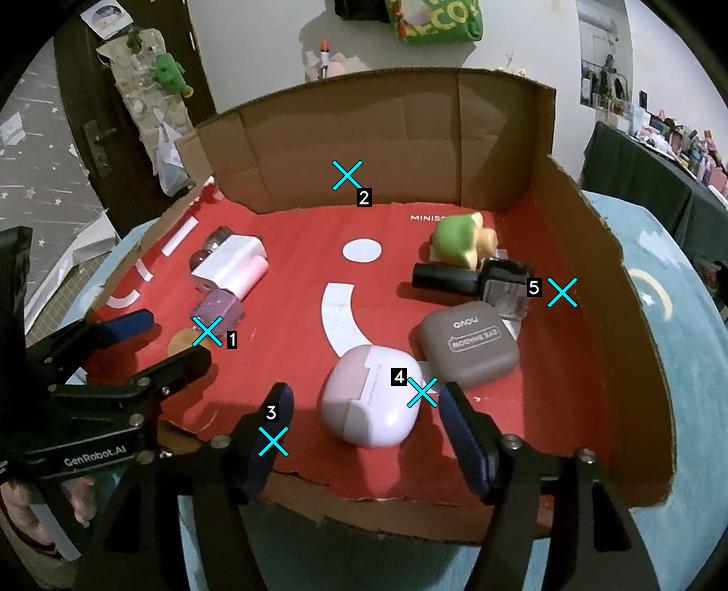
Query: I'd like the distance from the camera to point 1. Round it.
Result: ~18 centimeters
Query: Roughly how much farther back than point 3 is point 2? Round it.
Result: ~17 centimeters
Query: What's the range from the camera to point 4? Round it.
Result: ~14 centimeters
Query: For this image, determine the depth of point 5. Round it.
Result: ~14 centimeters
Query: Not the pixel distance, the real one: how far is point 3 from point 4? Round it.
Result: ~8 centimeters
